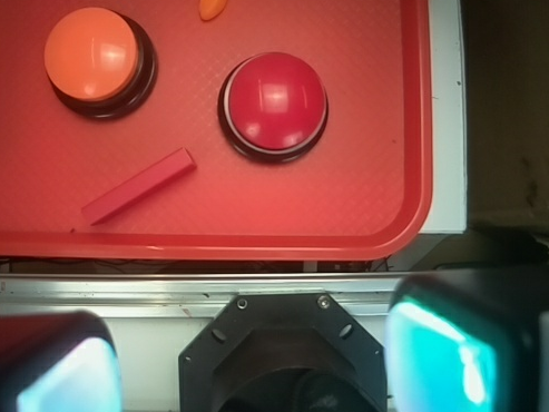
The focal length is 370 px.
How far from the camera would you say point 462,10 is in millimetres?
318

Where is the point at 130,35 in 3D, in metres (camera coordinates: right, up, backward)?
(-0.103, 0.123, -0.253)

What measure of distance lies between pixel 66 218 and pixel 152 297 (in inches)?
3.62

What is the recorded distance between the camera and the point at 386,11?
0.995ft

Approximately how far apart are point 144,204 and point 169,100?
8.4 cm

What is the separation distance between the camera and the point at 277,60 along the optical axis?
0.261 metres

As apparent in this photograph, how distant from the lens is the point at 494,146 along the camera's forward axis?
1.080 feet

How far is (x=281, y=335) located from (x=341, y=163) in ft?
0.459

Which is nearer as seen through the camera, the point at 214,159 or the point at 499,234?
the point at 214,159

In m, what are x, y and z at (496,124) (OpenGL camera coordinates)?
(0.197, 0.073, -0.325)

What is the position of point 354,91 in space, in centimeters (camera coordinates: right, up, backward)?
(6.5, 9.2, -29.9)

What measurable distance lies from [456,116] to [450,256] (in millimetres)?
123

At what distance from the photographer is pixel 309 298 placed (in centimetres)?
27.0

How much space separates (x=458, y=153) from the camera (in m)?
0.309

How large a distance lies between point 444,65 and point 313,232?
182mm

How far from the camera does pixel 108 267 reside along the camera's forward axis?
0.897ft

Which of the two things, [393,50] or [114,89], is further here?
[393,50]

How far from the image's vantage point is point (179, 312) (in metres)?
0.271

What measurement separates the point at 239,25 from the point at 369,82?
0.377 feet

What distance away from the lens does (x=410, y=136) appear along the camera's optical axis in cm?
29.8

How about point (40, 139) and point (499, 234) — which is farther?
point (499, 234)
